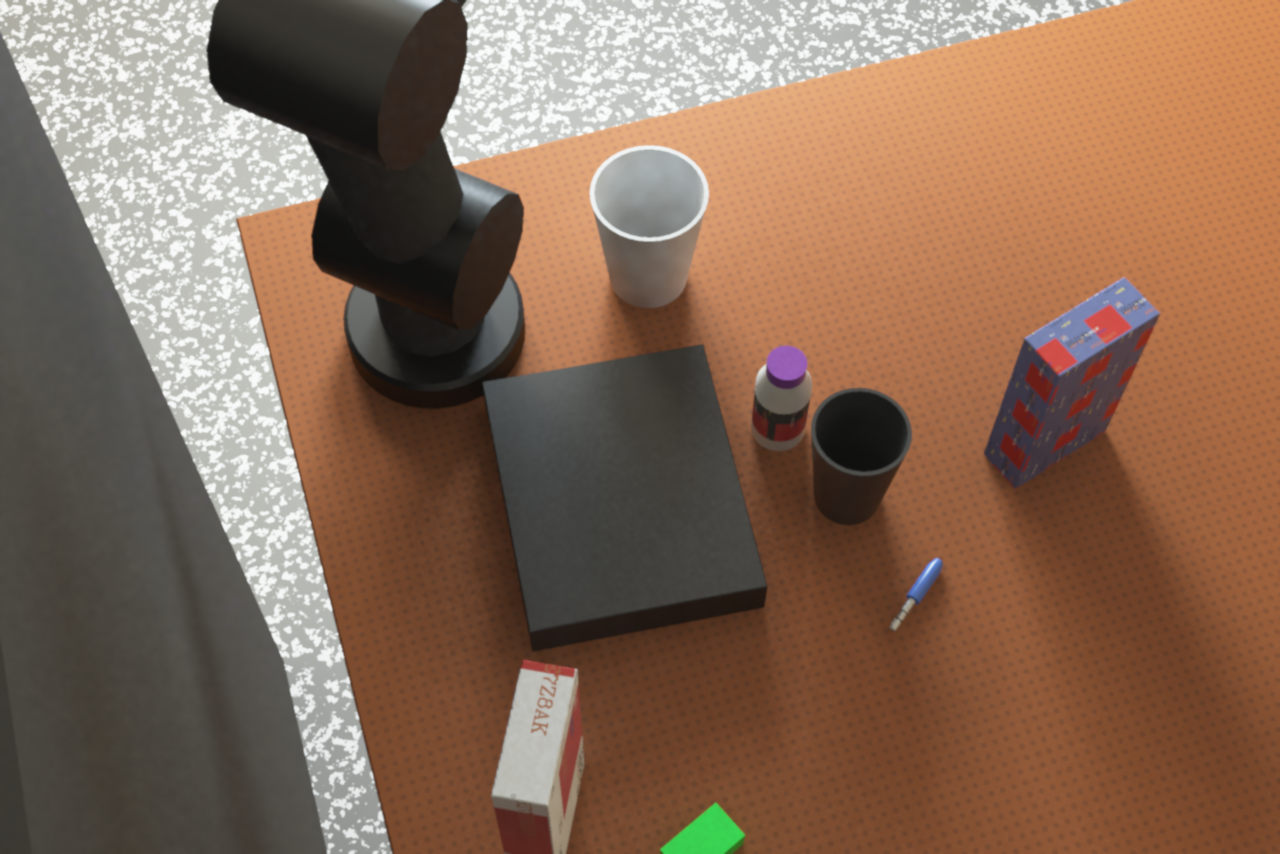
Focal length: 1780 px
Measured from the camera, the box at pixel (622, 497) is 132 centimetres away.
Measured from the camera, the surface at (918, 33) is 281 centimetres away.
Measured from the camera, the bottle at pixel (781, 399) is 133 centimetres away.
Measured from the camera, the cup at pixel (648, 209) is 145 centimetres away.
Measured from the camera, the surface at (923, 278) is 147 centimetres away.
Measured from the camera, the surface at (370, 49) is 103 centimetres away.
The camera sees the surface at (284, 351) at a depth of 143 centimetres.
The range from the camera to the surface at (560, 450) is 134 centimetres.
